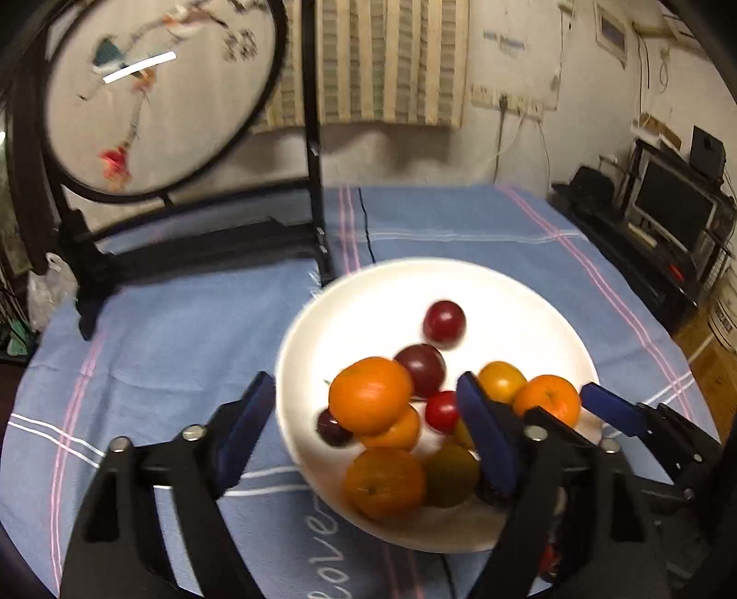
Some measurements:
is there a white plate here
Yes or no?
yes
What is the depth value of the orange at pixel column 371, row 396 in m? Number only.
0.137
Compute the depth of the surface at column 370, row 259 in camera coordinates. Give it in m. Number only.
0.343
